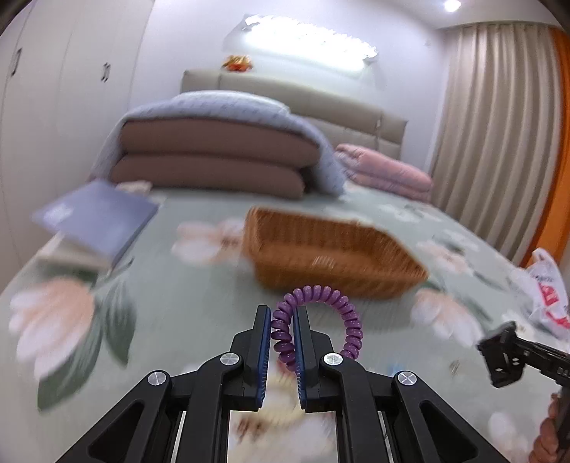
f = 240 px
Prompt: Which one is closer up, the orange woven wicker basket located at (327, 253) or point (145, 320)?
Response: point (145, 320)

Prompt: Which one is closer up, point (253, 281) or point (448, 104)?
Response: point (253, 281)

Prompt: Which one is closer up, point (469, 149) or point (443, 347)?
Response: point (443, 347)

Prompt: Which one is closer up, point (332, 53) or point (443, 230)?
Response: point (443, 230)

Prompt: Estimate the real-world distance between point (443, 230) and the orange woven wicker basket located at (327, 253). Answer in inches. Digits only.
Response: 31.8

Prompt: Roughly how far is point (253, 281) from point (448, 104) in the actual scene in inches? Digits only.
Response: 102.7

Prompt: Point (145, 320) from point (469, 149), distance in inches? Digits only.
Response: 91.7

